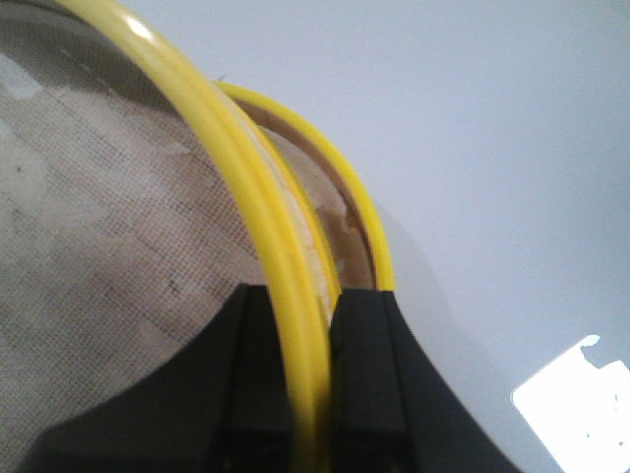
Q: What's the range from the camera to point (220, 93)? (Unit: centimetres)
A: About 9.5 centimetres.
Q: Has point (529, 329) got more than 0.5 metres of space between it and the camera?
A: No.
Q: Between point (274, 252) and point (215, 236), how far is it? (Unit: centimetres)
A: About 5.8 centimetres.
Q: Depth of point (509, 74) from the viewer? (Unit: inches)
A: About 11.3 inches.
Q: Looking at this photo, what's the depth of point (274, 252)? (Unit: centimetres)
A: About 8.6 centimetres.
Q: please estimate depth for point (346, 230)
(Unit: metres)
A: About 0.221 metres.
